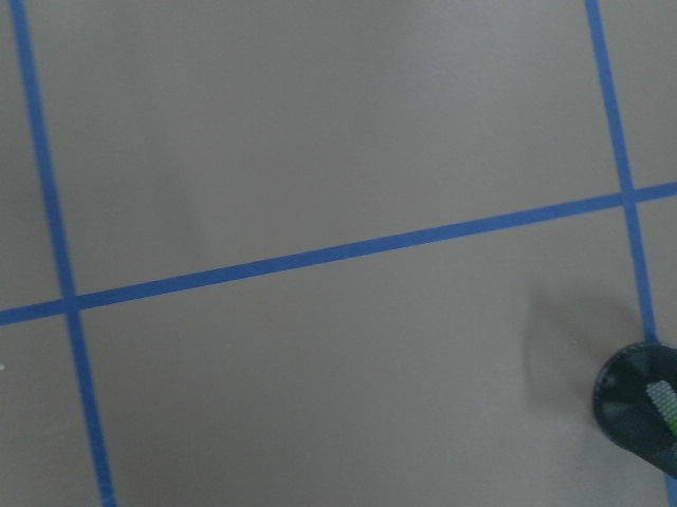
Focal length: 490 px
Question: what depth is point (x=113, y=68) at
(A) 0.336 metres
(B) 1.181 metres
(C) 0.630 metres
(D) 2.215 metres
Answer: (A) 0.336 metres

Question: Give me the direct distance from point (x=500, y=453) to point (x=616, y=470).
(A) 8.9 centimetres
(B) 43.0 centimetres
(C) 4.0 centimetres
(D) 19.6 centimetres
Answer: (A) 8.9 centimetres

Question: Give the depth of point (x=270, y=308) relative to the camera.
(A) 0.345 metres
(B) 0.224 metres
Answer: (A) 0.345 metres

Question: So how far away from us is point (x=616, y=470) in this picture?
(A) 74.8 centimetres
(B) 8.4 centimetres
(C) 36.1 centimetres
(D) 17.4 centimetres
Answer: (C) 36.1 centimetres

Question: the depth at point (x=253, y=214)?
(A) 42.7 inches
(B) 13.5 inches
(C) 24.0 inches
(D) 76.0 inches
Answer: (B) 13.5 inches

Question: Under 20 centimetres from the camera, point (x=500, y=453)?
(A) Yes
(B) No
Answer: (B) No

